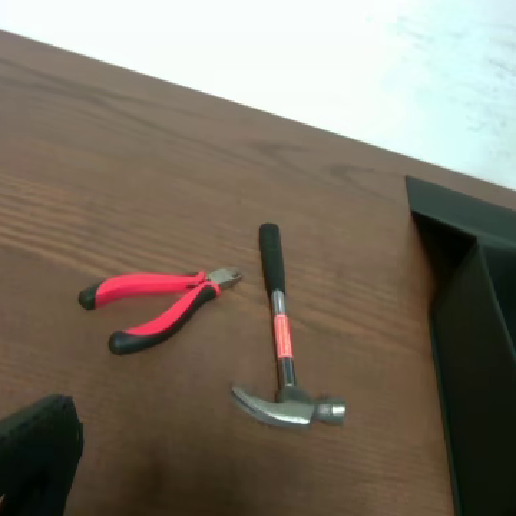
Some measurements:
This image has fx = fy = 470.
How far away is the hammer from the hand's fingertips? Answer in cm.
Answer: about 17.8 cm
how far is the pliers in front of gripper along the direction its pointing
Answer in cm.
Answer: about 18.9 cm
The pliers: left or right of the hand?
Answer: left
